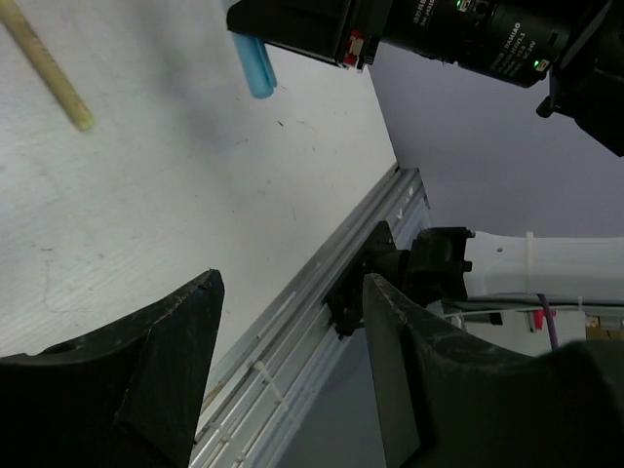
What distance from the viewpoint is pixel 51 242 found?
0.240m

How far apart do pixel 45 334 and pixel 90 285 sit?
1.55 inches

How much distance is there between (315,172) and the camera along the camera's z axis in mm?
477

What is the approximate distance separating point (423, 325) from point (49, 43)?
0.954ft

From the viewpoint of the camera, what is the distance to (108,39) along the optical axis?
10.99 inches

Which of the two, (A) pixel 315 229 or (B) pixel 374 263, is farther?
(B) pixel 374 263

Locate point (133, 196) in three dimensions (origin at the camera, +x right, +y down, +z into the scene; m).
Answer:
(-0.129, -0.031, 0.286)

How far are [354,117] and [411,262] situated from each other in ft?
0.784

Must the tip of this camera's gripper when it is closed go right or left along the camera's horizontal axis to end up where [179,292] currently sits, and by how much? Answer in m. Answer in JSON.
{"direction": "left", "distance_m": 0.034}

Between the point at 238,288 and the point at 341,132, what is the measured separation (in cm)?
28.5

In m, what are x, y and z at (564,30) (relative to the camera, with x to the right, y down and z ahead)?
(0.149, -0.119, 0.218)

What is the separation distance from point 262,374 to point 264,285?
0.090 metres

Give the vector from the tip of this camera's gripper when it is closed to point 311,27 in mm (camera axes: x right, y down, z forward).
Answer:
(10, -150, 92)

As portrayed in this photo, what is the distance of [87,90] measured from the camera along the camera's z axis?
0.265 meters

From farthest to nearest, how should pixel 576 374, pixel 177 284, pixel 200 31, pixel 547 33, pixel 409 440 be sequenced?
pixel 200 31, pixel 177 284, pixel 547 33, pixel 409 440, pixel 576 374

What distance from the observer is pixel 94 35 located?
0.890 ft

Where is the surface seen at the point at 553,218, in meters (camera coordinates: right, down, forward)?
(0.441, -0.033, 0.672)

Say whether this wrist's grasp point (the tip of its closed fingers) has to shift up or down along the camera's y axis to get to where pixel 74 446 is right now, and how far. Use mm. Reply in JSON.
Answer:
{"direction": "down", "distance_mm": 17}

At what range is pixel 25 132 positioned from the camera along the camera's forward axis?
234mm

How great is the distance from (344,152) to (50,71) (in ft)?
1.206

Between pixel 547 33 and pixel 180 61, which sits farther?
pixel 180 61

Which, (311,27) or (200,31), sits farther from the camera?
(200,31)

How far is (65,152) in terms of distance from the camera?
25.1cm

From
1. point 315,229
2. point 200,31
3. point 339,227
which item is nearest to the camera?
point 200,31

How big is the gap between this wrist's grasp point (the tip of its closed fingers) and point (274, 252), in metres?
0.258

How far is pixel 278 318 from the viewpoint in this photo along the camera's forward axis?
40.7cm

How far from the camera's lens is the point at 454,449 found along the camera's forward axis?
63mm
